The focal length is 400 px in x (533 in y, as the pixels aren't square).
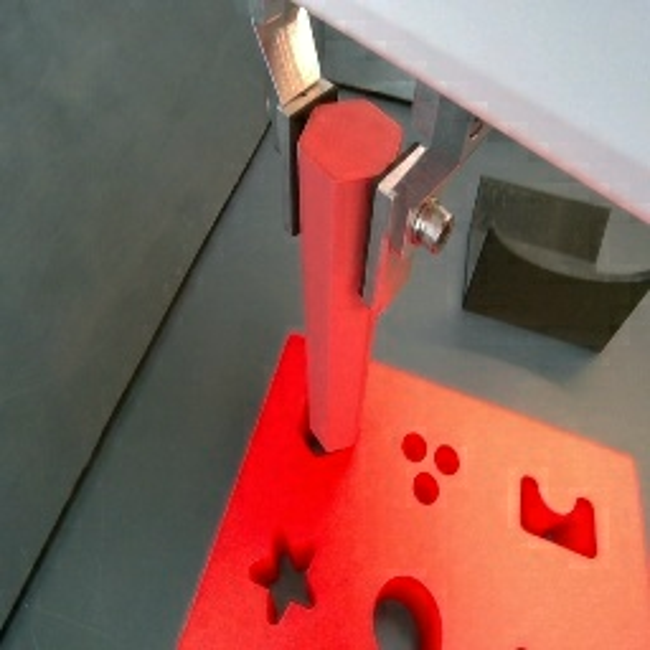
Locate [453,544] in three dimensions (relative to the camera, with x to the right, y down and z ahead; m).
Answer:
(0.076, 0.091, 0.221)

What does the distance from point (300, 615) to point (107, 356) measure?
0.673ft

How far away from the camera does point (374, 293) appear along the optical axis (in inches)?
5.07

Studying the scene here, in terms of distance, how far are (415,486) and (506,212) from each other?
24.7 centimetres

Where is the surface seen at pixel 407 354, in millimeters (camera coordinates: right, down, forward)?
(76, 17, 338)

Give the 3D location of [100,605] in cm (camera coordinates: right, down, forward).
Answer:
(-13.8, 13.2, 25.0)

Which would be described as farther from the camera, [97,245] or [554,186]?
[554,186]

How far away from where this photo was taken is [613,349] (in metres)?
0.342

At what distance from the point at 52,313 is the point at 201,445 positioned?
0.125 meters

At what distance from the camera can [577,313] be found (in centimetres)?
32.2

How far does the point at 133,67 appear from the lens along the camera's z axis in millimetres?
344

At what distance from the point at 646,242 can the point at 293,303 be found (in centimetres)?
36.2

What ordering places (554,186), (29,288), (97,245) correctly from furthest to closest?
(554,186) > (97,245) > (29,288)

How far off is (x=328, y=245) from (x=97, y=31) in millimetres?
315

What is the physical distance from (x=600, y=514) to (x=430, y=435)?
0.331 ft

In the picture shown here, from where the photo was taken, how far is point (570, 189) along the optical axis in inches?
17.24

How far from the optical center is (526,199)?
1.248 ft

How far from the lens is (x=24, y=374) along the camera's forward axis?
257 millimetres

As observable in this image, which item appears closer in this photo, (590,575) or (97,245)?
(590,575)

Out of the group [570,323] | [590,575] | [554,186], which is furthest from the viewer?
[554,186]

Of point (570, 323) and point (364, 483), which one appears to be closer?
point (364, 483)

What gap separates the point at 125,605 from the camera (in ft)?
0.819

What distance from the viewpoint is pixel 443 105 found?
0.305 ft
